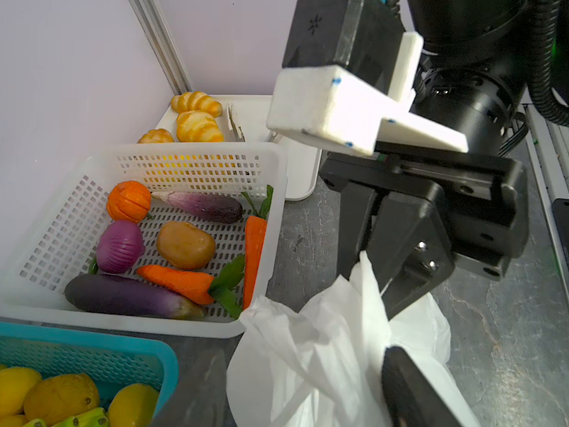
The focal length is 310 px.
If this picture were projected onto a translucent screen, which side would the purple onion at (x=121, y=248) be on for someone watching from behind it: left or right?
Right
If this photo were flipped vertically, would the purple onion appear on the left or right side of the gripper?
Left
